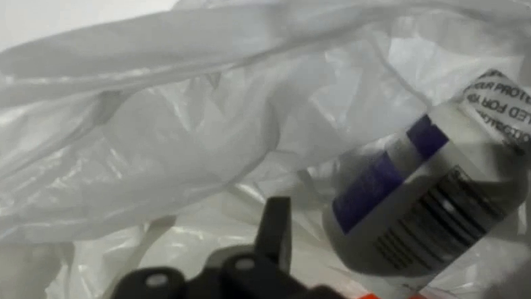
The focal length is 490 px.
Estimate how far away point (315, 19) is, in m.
0.153
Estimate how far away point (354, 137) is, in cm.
17.7
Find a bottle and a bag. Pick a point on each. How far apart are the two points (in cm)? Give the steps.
Bottle: pixel (441, 186), depth ~ 14.9 cm
Bag: pixel (121, 136), depth ~ 17.3 cm
Gap across the image ~ 10.8 cm
Depth gap = 17.3 - 14.9 = 2.4 cm
Straight-line distance = sqrt(gap across the image**2 + depth gap**2) = sqrt(10.8**2 + 2.4**2) = 11.1 cm
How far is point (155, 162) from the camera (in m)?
0.174
